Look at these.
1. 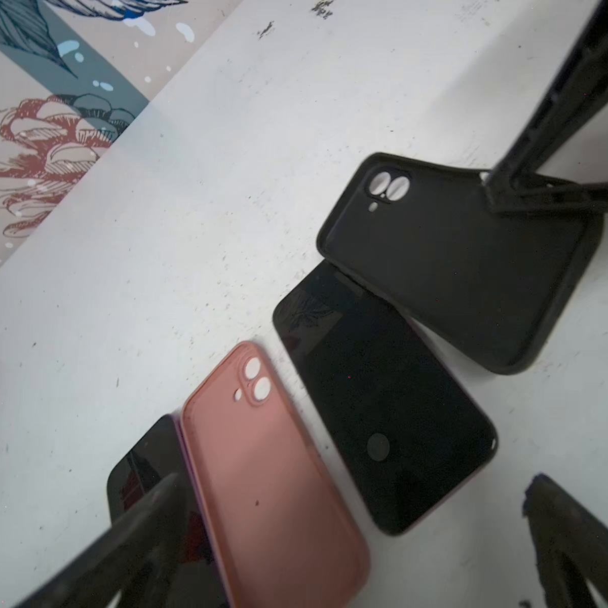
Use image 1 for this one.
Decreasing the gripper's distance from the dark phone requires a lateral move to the right.
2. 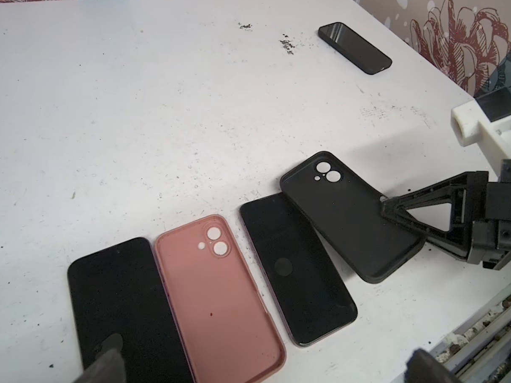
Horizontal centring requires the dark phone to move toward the right.
